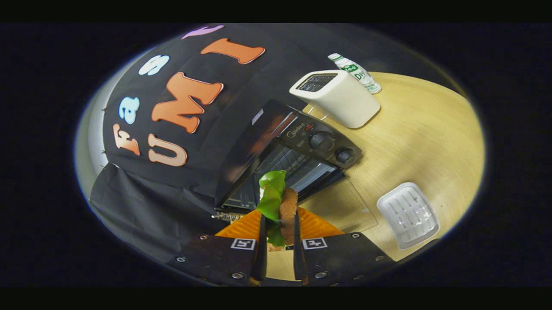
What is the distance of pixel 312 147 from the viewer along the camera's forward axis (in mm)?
219

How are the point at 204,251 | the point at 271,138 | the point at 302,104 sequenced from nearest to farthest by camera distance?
the point at 204,251, the point at 271,138, the point at 302,104

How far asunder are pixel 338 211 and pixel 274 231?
18.9 cm

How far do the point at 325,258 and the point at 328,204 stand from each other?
0.25 m

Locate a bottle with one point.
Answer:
[355,73]

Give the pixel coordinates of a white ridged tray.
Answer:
[407,214]

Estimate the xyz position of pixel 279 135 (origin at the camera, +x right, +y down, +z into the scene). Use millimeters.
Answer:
(0, -41, 199)

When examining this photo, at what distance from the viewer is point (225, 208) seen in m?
0.34

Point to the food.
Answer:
(280,202)

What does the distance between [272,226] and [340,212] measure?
0.622 feet

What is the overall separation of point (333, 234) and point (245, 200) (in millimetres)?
360

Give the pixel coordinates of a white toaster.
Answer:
[336,97]

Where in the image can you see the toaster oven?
(297, 159)

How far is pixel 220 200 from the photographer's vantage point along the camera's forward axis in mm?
296

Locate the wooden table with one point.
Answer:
(422,137)

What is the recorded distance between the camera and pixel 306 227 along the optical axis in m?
0.10

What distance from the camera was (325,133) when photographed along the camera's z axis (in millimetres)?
205

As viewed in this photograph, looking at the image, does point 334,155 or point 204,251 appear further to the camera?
point 334,155

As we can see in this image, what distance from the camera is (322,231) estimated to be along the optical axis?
91 mm

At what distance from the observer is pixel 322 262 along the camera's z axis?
5.1cm

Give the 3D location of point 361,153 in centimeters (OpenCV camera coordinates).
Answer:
(16.7, -1.7, 25.3)

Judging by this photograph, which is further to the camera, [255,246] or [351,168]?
[351,168]

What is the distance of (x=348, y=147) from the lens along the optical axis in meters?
0.23
